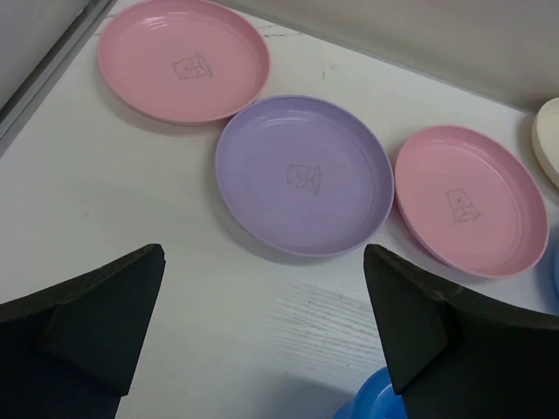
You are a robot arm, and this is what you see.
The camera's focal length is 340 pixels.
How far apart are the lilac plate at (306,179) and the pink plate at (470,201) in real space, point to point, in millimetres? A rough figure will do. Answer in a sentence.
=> The segment joining the lilac plate at (306,179) and the pink plate at (470,201) has a length of 209 millimetres.
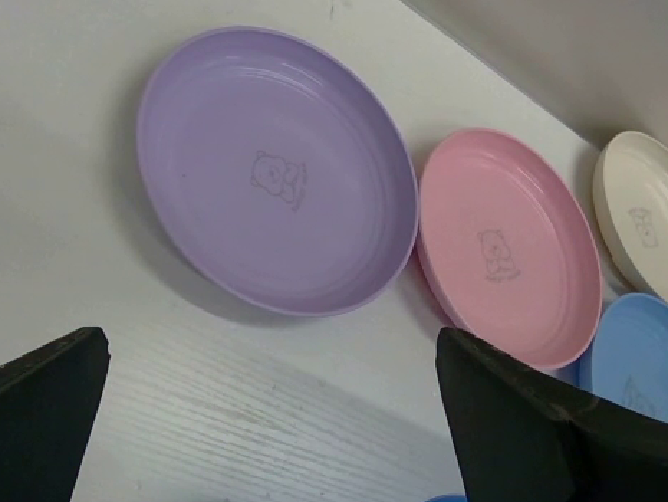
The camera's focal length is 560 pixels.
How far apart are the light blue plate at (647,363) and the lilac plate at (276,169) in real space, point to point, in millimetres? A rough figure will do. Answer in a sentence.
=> The segment joining the light blue plate at (647,363) and the lilac plate at (276,169) has a length of 390 millimetres.
